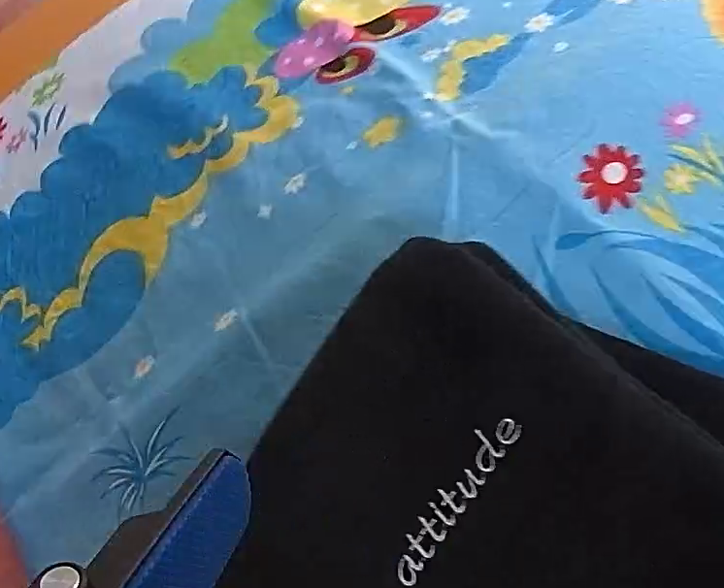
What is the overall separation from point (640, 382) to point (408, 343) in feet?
0.27

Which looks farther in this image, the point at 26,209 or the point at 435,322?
the point at 26,209

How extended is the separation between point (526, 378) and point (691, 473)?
64 mm

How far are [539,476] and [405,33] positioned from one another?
0.28 meters

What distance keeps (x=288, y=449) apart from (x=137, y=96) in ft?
0.90

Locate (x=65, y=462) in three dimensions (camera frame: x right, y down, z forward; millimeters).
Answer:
(-156, 83, 272)

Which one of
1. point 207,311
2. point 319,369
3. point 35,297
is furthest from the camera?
point 35,297

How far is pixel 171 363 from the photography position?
281mm

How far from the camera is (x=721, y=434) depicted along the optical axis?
187mm

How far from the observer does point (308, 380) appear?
0.22 meters

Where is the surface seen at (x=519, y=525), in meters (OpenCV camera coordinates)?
(0.049, 0.076, 0.181)

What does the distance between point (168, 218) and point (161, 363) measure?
0.09 m

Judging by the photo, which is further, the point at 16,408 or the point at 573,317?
the point at 16,408

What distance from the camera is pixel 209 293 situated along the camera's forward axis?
29.4 centimetres

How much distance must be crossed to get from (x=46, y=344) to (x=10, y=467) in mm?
71

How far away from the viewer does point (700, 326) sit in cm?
22.8

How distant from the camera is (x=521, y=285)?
207 millimetres

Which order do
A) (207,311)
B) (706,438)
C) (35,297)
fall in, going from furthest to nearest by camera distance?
(35,297), (207,311), (706,438)

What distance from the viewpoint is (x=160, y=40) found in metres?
0.39

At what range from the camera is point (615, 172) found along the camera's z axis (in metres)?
0.27

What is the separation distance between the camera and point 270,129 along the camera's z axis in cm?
33.6

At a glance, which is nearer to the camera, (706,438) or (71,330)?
(706,438)

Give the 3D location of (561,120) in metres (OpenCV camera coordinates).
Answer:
(0.100, -0.090, 0.287)
